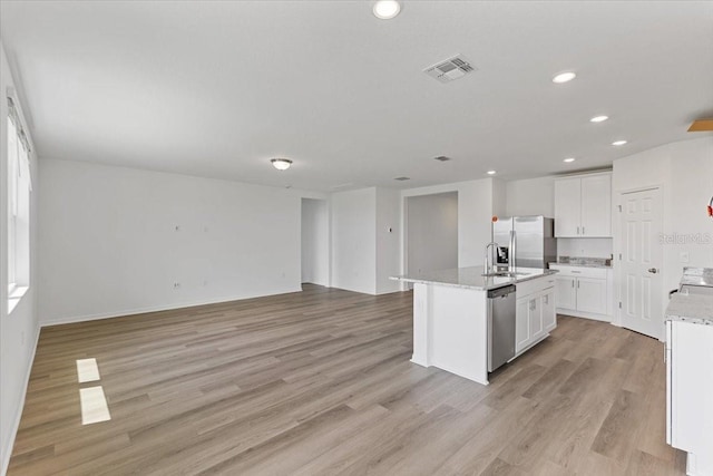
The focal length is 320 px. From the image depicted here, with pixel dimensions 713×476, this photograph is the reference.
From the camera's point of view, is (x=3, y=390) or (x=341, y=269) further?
(x=341, y=269)

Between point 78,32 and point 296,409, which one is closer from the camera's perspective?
point 78,32

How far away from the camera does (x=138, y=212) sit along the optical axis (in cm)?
593

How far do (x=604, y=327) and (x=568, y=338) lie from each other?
41.2 inches

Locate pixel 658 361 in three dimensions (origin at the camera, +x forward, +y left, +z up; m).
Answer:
(3.56, -3.40, -1.39)

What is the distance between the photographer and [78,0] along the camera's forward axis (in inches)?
64.4

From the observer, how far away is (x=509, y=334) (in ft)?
11.3

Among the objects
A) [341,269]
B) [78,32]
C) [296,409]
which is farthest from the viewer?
[341,269]

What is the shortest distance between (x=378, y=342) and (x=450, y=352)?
1.12 meters

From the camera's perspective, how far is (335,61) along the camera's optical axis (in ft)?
7.28

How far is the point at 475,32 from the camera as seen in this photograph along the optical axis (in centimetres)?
189

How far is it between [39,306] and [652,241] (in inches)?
361

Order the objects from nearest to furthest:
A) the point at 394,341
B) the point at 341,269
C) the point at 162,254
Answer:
the point at 394,341 < the point at 162,254 < the point at 341,269

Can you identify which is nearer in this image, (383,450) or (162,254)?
(383,450)

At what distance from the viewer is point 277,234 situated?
7.94 meters

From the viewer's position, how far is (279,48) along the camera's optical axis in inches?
81.0

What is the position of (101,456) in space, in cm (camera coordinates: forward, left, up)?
(206, 165, -142)

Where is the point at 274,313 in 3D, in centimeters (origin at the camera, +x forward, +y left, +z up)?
(589, 152, -141)

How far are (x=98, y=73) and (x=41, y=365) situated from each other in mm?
3285

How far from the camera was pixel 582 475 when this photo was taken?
1880mm

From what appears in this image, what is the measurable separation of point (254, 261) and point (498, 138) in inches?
227

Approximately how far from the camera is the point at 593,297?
5379mm

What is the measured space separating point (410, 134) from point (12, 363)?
13.6ft
